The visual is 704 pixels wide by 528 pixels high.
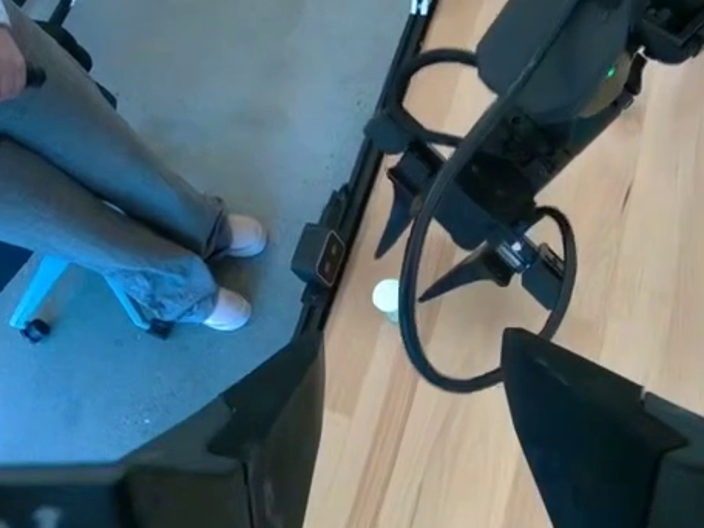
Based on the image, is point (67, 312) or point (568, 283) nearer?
point (568, 283)

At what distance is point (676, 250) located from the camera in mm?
425

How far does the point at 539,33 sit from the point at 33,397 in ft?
4.83

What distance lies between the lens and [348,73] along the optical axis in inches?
56.73

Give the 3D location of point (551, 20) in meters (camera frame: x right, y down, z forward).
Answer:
(0.094, -0.115, 0.232)

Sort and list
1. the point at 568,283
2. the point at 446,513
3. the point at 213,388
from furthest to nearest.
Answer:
the point at 213,388 > the point at 446,513 > the point at 568,283

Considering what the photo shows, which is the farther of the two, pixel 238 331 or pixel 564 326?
pixel 238 331

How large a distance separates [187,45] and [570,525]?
1.81m

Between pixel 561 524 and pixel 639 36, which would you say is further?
pixel 639 36

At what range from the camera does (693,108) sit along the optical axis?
0.47m

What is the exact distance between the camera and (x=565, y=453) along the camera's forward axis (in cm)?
7.9

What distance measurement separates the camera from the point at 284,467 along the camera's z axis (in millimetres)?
73

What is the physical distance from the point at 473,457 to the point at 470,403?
43mm

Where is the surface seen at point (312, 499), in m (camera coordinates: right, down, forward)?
(-0.032, 0.196, 0.415)

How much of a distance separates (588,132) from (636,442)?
28.4 centimetres

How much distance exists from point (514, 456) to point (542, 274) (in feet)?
0.54

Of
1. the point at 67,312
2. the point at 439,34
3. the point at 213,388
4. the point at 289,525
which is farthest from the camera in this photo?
the point at 67,312

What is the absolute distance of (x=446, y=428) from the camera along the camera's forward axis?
16.28 inches

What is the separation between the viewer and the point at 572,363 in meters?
0.09

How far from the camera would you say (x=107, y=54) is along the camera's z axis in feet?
5.55

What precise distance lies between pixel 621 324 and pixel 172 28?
1.72 m

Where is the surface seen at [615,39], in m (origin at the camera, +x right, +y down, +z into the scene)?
(0.119, -0.101, 0.220)

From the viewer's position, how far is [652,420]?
0.07 meters
